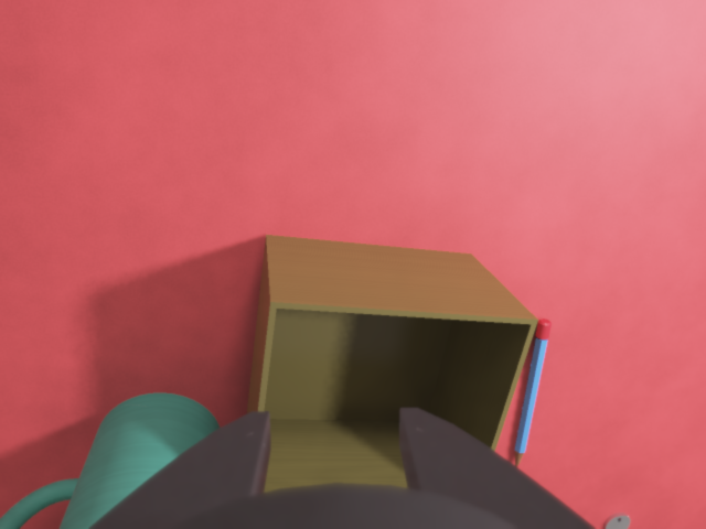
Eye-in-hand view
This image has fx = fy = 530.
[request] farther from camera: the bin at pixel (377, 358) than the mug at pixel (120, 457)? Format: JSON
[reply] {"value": true}
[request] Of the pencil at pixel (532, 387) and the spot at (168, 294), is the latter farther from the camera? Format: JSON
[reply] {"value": false}
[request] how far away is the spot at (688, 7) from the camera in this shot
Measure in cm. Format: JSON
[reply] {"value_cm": 25.1}
